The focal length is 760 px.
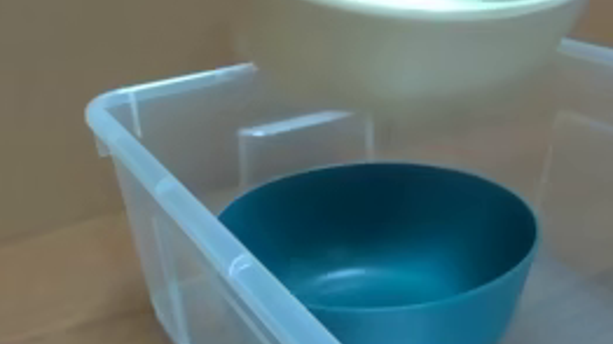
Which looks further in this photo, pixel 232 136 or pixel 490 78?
pixel 232 136

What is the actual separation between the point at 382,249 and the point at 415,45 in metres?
0.203

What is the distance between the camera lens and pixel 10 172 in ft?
1.866

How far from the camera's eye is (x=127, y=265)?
534 millimetres

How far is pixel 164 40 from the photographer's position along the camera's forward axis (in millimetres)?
593

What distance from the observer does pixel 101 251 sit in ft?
1.826

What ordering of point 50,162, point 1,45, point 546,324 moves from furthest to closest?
point 50,162
point 1,45
point 546,324

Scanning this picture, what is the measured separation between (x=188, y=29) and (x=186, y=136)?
0.163 meters

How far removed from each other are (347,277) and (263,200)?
0.075 meters

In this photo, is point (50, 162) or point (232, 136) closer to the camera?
point (232, 136)

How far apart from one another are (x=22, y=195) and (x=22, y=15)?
0.136 m

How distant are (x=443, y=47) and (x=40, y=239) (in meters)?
0.401

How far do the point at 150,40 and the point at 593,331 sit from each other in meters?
0.369

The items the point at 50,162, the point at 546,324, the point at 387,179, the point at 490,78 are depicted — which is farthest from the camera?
the point at 50,162

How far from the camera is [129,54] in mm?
583

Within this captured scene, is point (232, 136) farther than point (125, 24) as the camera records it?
No

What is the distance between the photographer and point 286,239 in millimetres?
458

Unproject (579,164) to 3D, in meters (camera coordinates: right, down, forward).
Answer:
(0.158, -0.002, 0.469)

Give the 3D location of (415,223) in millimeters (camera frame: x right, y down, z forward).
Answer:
(63, 32, 465)

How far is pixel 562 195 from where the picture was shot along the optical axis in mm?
484

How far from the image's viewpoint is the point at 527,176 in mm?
507

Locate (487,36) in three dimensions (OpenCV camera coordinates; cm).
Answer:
(6.4, -4.8, 29.4)

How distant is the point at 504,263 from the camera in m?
0.414
